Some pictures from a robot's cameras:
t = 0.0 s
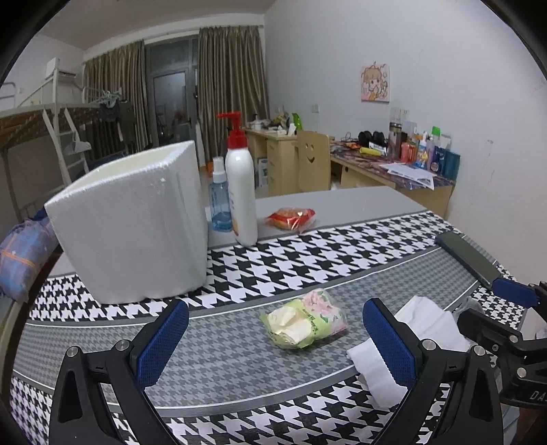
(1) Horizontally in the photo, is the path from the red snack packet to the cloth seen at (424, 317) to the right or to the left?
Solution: right
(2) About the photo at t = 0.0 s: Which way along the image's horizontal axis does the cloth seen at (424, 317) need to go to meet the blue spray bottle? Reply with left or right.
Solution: left
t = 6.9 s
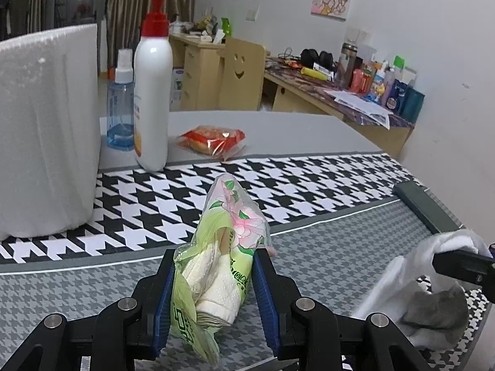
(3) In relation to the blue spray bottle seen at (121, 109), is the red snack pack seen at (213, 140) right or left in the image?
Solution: right
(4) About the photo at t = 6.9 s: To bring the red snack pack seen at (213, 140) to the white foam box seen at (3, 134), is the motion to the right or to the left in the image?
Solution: left
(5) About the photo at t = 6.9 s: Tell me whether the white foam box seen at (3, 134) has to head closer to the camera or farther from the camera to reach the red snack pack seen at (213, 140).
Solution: farther
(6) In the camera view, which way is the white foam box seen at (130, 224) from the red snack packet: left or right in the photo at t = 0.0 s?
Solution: left
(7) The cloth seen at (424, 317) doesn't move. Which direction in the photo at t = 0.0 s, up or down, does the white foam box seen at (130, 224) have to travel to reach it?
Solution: down
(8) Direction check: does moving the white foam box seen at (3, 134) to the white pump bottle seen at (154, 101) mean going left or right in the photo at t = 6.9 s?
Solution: right
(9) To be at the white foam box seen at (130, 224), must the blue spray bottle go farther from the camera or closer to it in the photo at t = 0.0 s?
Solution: closer
